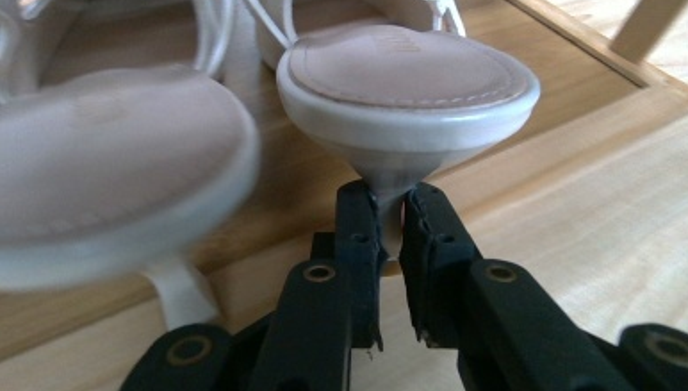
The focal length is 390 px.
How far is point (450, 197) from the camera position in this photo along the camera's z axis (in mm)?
152

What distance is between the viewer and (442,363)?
12.2 cm

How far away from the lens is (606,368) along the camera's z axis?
49mm

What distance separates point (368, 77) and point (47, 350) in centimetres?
11.6

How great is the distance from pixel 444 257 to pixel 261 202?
8.9 cm

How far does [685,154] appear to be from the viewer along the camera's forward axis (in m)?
0.188

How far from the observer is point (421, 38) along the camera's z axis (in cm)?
12.9

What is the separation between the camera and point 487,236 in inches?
5.96

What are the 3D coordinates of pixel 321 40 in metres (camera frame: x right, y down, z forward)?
(-0.007, -0.049, 0.122)

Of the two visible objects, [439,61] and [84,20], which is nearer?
[439,61]

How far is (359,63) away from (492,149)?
0.095 meters

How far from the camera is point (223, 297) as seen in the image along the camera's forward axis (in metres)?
0.123

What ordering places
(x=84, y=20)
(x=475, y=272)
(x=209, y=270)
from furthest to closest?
1. (x=84, y=20)
2. (x=209, y=270)
3. (x=475, y=272)

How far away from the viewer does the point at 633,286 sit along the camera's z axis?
0.466 feet

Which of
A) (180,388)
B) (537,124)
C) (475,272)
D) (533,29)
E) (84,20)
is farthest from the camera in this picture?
(533,29)

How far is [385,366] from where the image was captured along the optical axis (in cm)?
12.0

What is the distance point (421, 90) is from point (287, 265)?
0.240 feet

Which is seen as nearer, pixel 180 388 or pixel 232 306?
pixel 180 388

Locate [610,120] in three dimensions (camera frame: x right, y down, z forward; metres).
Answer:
(0.130, -0.037, 0.186)

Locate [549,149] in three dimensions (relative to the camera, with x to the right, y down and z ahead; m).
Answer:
(0.092, -0.021, 0.171)

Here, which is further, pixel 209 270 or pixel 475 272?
pixel 209 270

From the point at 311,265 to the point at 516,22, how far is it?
242mm

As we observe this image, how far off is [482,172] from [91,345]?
0.149 meters
